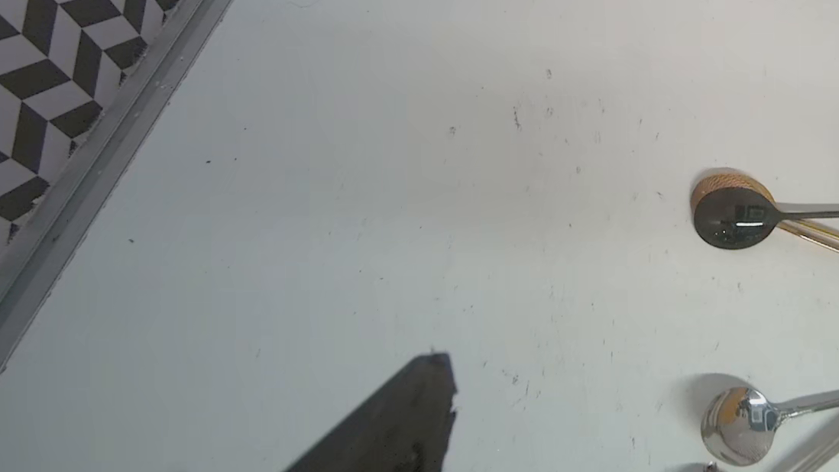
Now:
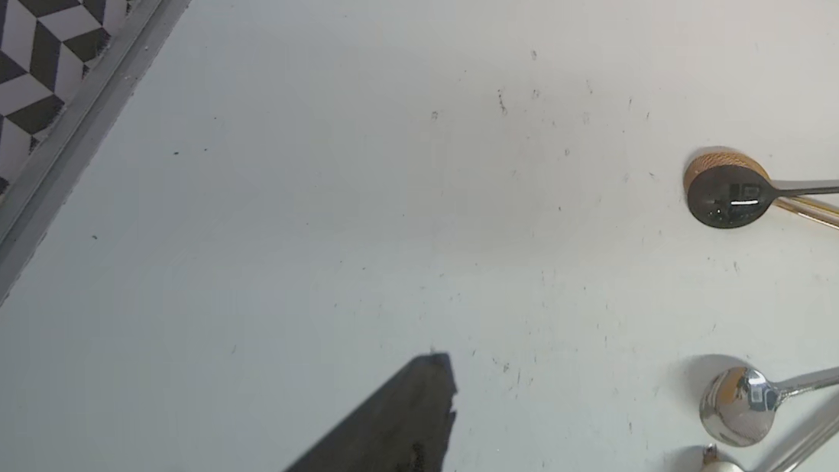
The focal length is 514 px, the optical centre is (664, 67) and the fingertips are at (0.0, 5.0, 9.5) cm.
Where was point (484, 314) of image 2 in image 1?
[494, 325]
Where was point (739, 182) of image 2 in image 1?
[744, 203]
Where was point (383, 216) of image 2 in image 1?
[399, 226]
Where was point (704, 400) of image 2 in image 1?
[706, 419]
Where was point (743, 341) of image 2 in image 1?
[744, 361]
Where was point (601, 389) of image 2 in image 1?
[606, 404]
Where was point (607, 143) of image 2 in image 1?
[617, 162]
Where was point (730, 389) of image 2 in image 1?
[731, 408]
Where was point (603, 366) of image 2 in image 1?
[608, 381]
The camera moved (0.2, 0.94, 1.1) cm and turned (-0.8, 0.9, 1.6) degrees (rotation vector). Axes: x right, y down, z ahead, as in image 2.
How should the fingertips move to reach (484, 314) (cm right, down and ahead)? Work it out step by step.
Match in image 1: (494, 325)
Lens distortion: small
With the camera's turn undone = (494, 325) rotated by (0.8, -0.9, -1.6) degrees = (493, 322)
Disparity in x = 493 - 484 = 9 px, too small to triangulate
Depth by eye: about 28.1 cm
Right of the camera: about -10.0 cm
Down from the camera: about 12.7 cm
From the fingertips = (right, down, depth) - fingertips = (-10.0, 12.7, 28.1) - (0.0, 5.0, 9.5) = (-10.0, 7.7, 18.6) cm
Is that point where the fingertips would close? no
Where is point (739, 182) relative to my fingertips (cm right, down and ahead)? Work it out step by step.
Match in image 1: (744, 203)
Lens distortion: small, but non-square pixels can throw off triangulation
Depth by eye: about 34.8 cm
Right of the camera: about 5.0 cm
Down from the camera: about 7.3 cm
From the fingertips = (right, down, depth) - fingertips = (5.0, 7.3, 34.8) - (0.0, 5.0, 9.5) = (5.0, 2.3, 25.3) cm
Is that point where the fingertips would close? no
